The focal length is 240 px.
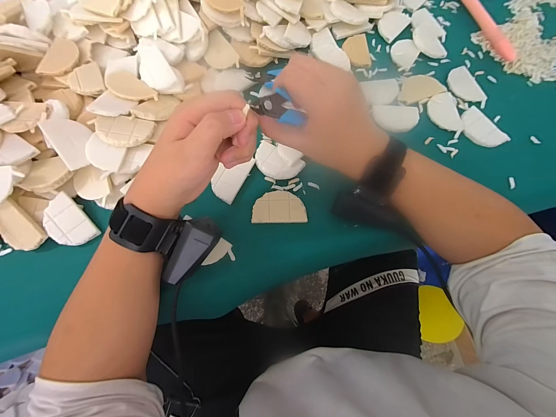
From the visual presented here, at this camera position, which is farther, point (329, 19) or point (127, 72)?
point (329, 19)

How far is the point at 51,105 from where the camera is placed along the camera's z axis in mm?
310

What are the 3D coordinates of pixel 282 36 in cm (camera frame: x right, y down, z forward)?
(0.7, -26.3, 36.9)

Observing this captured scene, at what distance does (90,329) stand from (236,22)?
1.399 ft

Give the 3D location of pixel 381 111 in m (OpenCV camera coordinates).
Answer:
(0.155, -0.145, 0.361)

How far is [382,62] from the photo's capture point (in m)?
0.396

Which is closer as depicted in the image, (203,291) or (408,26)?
(203,291)

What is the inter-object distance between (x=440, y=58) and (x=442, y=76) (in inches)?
1.60

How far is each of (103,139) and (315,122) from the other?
25.9cm

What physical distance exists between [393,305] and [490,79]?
1.487ft

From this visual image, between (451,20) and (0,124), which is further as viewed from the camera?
(451,20)

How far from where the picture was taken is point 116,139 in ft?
0.983

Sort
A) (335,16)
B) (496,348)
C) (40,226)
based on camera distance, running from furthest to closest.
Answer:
(335,16) → (40,226) → (496,348)

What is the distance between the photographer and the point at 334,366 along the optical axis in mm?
324

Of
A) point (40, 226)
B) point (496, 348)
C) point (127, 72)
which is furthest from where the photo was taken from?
point (127, 72)

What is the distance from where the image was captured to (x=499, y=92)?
0.381 m

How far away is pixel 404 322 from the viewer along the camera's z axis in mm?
507

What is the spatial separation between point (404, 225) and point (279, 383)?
0.867 feet

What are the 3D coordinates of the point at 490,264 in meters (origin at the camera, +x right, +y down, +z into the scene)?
(0.229, 0.060, 0.260)

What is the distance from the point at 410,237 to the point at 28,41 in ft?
1.939

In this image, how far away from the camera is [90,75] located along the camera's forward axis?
343 millimetres

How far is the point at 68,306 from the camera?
0.220 meters

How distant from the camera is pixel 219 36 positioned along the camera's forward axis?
369mm
